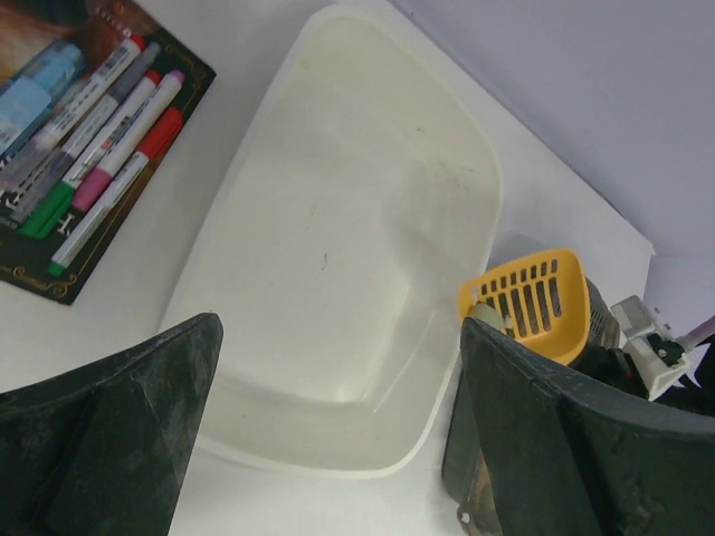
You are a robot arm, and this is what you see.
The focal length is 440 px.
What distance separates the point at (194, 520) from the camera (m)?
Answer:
Approx. 0.37m
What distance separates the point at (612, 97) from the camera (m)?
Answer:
Approx. 0.53m
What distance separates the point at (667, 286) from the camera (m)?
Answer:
Approx. 0.94m
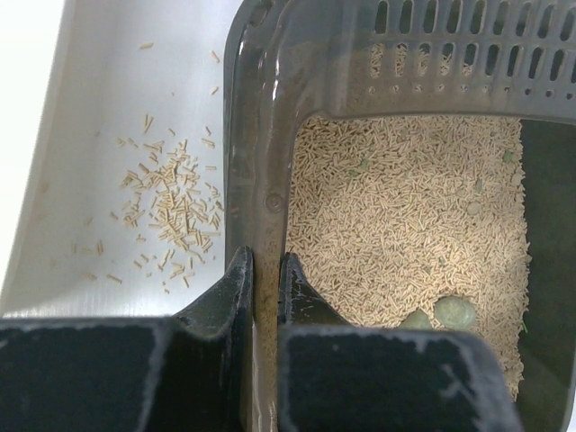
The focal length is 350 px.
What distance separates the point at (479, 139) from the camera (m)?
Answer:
Approx. 0.26m
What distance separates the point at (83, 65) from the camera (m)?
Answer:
Approx. 0.20m
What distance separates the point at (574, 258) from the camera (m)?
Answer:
Approx. 0.25m
